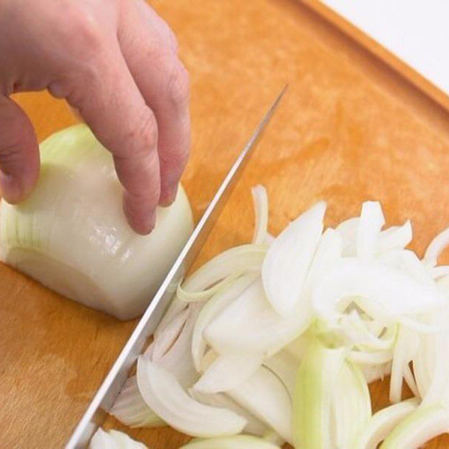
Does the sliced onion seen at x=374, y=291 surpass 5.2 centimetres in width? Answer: nope
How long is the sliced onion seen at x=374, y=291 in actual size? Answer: I make the sliced onion seen at x=374, y=291 about 6.0 centimetres.
